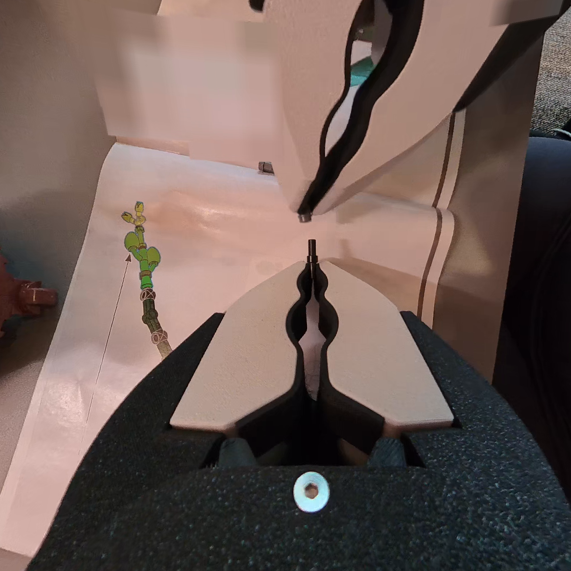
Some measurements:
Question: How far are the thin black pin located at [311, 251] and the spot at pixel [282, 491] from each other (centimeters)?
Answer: My estimate is 9.7cm.

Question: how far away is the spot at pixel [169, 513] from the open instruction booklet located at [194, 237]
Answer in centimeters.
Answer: Roughly 12.5cm.

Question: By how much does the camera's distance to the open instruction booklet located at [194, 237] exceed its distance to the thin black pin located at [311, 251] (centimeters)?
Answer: 2.3cm farther.

